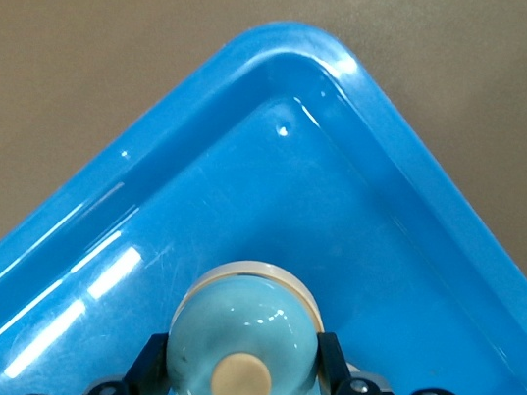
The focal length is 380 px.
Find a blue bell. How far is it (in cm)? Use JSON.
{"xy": [238, 363], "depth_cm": 12.1}
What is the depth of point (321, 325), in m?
0.148
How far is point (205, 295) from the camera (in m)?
0.137
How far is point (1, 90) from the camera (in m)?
0.191
